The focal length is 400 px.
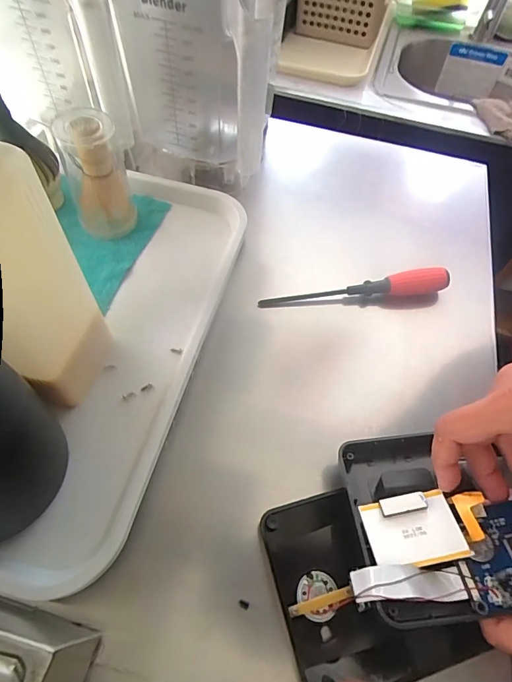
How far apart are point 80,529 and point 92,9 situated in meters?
0.398

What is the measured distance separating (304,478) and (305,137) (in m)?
0.600

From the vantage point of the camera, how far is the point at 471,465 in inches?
11.51

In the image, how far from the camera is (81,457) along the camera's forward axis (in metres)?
0.310

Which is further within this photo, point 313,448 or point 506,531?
point 313,448

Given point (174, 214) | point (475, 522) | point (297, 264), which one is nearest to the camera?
point (475, 522)

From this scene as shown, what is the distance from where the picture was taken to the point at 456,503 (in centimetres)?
27.2

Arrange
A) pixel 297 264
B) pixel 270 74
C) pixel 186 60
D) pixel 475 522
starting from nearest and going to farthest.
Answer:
1. pixel 475 522
2. pixel 186 60
3. pixel 270 74
4. pixel 297 264

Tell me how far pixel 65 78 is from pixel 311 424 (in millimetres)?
656

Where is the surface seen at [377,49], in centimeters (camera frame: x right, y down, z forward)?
(22.1, -52.8, 73.0)

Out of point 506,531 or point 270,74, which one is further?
point 270,74

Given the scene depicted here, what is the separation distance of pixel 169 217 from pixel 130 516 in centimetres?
30.5

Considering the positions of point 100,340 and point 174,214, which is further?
point 174,214

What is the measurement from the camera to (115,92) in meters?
0.387

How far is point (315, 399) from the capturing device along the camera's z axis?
0.797m

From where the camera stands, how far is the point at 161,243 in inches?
16.76

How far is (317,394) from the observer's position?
2.613 feet

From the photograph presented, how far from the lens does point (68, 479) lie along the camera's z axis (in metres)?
0.302

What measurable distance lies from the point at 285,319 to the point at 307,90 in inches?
15.87

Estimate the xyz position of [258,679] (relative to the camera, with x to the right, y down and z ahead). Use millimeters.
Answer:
(5, 550, 655)

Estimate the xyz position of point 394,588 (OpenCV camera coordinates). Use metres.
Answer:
(0.082, 0.148, 0.240)

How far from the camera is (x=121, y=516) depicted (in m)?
0.290

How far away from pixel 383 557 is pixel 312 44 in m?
0.887
